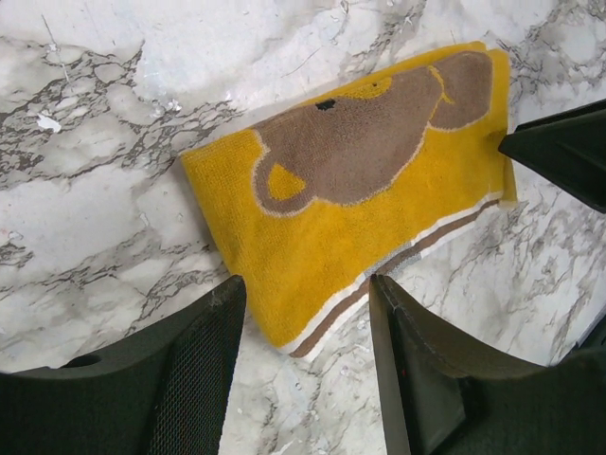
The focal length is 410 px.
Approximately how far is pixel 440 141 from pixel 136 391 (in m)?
0.28

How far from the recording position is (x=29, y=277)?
184 mm

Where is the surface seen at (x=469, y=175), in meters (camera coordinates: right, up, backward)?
(0.129, 0.040, -0.311)

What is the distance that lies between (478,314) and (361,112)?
22.7cm

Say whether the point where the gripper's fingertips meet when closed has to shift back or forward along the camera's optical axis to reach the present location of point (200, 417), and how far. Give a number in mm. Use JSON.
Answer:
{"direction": "back", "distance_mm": 57}

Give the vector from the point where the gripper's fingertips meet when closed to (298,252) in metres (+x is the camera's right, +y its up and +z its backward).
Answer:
(-0.003, 0.006, -0.084)

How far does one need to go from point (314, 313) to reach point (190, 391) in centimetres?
16.3

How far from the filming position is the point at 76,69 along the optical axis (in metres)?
0.19

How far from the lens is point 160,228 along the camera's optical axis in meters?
0.21

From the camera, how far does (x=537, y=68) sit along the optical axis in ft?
1.27

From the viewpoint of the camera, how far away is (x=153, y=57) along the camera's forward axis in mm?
205

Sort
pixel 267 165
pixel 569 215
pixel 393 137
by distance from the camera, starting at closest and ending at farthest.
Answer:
pixel 267 165 < pixel 393 137 < pixel 569 215

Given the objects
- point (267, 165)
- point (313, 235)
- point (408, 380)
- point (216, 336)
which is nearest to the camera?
point (408, 380)

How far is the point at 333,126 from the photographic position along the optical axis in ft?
0.77

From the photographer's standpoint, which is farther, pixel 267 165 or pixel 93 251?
pixel 267 165

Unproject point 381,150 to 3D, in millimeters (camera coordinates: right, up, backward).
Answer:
(50, 49, -260)

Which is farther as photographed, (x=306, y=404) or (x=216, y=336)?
(x=306, y=404)

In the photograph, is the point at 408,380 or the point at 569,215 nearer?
the point at 408,380

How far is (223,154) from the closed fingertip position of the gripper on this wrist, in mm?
88

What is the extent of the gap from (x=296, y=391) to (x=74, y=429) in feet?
0.74

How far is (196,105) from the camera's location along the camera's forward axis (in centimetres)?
21.7

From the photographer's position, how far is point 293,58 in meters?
0.24

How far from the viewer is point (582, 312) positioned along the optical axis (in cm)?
47.8

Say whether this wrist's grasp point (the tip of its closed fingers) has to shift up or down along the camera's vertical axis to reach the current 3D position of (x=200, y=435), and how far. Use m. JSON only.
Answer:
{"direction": "down", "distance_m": 0.026}

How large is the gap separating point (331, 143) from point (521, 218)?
0.827ft

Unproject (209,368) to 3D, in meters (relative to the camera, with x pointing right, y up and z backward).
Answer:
(-0.022, -0.033, -0.098)

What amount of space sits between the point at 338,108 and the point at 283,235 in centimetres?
8.0
